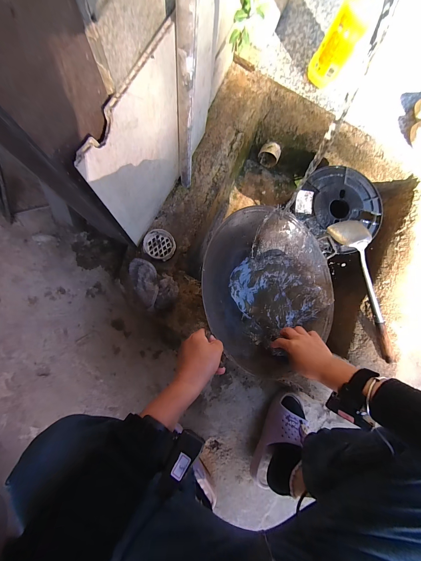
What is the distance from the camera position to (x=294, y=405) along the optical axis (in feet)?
1.964

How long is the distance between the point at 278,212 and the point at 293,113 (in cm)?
37.6

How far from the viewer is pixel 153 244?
55.0cm

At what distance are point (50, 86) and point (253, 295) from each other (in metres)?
0.489

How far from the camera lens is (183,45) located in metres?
0.264

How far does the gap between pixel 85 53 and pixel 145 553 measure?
1.810ft

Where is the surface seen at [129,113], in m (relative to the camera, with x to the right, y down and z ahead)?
(-0.094, -0.193, 0.259)

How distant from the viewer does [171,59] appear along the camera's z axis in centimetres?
28.1

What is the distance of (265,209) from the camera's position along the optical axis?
0.517 m

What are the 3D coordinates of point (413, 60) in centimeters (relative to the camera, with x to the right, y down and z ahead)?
(65.3, -70.6, 71.8)

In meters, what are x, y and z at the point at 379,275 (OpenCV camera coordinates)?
(0.496, -0.016, 0.657)

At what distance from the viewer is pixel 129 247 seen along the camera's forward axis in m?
0.555

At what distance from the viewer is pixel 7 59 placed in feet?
0.480

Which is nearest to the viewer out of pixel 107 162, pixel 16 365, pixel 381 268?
pixel 107 162

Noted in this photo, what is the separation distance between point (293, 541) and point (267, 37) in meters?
1.108

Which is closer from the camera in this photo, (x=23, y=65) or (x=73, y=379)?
(x=23, y=65)

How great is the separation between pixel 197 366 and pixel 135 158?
0.314 m

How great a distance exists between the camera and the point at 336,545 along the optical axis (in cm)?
34.7

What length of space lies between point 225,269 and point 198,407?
1.230 ft

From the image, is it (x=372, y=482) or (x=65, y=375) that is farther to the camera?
(x=65, y=375)

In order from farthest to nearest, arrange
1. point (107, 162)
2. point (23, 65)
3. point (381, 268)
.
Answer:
point (381, 268), point (107, 162), point (23, 65)

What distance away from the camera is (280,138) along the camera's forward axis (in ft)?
2.453
